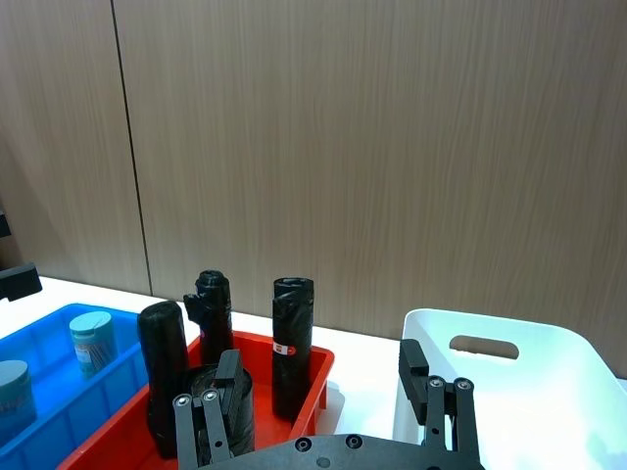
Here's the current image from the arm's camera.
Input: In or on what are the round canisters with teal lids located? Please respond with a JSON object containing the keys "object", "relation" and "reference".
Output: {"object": "teal-lidded canisters", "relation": "in", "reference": "blue bin"}
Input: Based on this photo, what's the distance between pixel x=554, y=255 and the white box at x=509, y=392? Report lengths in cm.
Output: Somewhere around 18.7 centimetres.
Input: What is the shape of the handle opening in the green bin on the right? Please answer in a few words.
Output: The bin is white; its opening is elongated and rounded.
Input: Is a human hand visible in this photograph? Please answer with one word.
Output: No
